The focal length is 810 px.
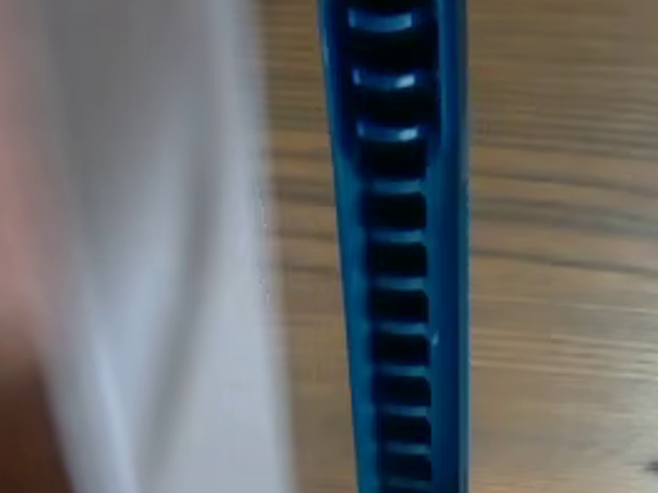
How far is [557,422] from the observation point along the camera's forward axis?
0.689 ft

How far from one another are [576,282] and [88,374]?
0.139m

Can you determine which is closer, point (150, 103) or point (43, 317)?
point (150, 103)

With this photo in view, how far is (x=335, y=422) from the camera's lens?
0.739 feet

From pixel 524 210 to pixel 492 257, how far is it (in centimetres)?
1.4

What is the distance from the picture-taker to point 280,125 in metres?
0.197

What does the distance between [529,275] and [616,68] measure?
5.3 centimetres

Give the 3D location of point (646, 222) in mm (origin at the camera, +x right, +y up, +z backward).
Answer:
(75, 6, -185)

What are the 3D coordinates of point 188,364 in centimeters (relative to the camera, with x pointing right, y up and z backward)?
(-3.9, -3.3, -22.8)

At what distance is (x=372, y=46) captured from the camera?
2.63 inches

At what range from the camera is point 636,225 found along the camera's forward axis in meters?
0.186

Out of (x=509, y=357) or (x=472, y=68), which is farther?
(x=509, y=357)

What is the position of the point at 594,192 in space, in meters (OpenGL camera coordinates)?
(0.062, 0.012, -0.186)

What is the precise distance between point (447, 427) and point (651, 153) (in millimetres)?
125

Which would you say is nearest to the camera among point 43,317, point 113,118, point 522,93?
point 522,93

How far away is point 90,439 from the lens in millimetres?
246

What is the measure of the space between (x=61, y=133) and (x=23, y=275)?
44 millimetres

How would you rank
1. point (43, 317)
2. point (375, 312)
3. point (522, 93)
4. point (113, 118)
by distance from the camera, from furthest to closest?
point (43, 317), point (113, 118), point (522, 93), point (375, 312)

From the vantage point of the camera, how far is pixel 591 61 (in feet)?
0.575

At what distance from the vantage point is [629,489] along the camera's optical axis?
21.3 centimetres

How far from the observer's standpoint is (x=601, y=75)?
0.576ft

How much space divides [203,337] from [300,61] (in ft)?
0.265
